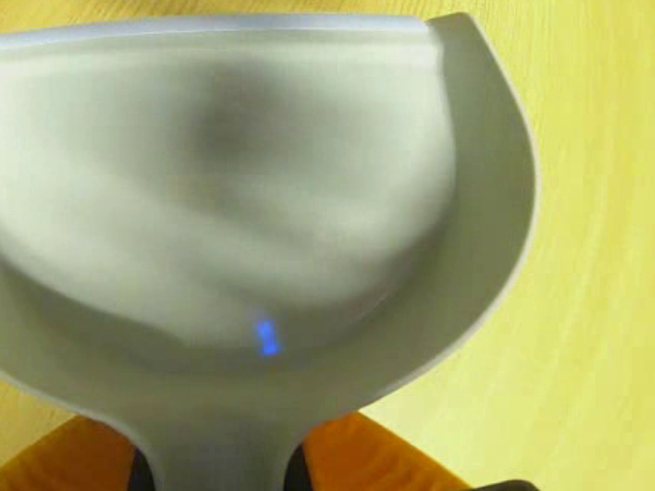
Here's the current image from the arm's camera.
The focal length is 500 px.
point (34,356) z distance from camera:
12.5 centimeters
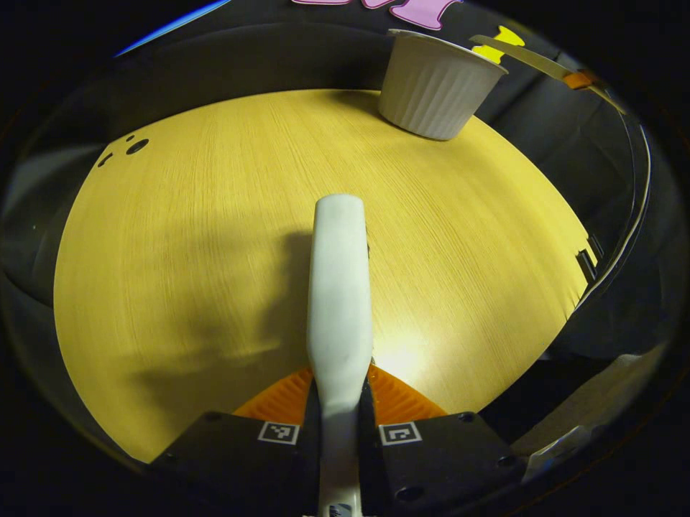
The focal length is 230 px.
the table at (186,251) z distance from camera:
18.3 centimeters
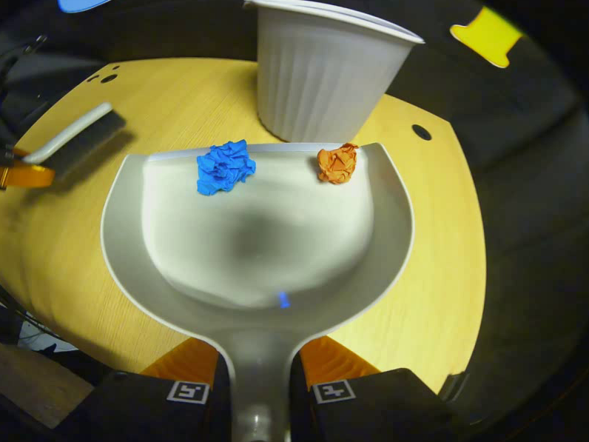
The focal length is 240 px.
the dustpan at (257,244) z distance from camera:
17.1 centimeters
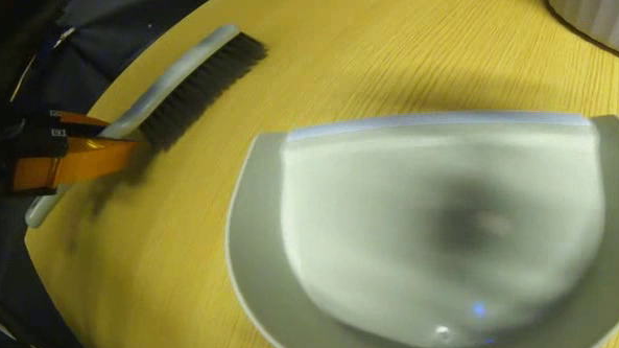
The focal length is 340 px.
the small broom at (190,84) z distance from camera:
32.8 centimeters
